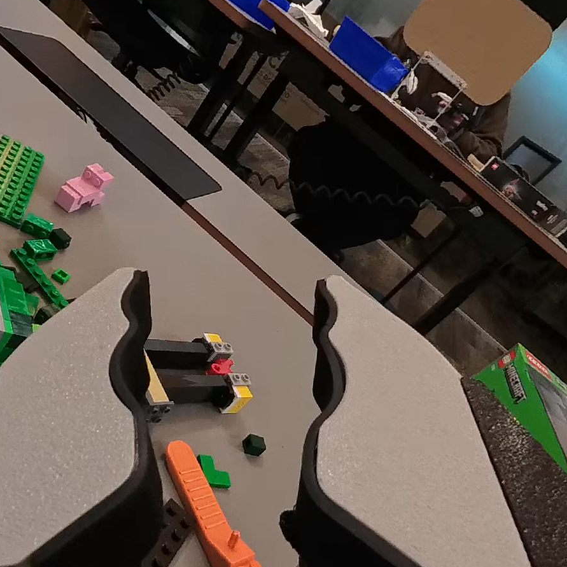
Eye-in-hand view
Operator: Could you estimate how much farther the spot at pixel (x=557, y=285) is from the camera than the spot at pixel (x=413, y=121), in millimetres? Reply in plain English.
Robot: Subtracting the depth of the spot at pixel (x=413, y=121) from that of the spot at pixel (x=557, y=285) gives 2215 mm.
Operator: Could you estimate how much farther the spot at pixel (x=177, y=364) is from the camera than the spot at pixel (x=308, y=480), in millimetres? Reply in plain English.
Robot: Subtracting the depth of the spot at pixel (x=308, y=480) from that of the spot at pixel (x=177, y=364) gives 213 mm.
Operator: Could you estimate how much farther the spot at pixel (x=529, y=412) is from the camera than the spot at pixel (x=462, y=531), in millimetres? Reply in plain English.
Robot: Subtracting the depth of the spot at pixel (x=462, y=531) from that of the spot at pixel (x=529, y=412) gives 374 mm.
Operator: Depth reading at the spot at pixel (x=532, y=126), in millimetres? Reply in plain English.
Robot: By my estimate, the spot at pixel (x=532, y=126) is 3561 mm from the camera.
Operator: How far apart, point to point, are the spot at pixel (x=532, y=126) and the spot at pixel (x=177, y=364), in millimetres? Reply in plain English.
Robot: Going straight from the spot at pixel (x=532, y=126) to the spot at pixel (x=177, y=364) covers 3796 mm.
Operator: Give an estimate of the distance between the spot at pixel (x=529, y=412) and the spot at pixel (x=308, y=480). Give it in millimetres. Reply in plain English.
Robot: The vector from the spot at pixel (x=529, y=412) to the spot at pixel (x=308, y=480) has a length of 425 mm.
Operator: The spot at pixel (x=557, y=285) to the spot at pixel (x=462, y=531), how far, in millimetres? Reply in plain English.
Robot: Straight-line distance, the spot at pixel (x=557, y=285) to the spot at pixel (x=462, y=531): 4160 mm.
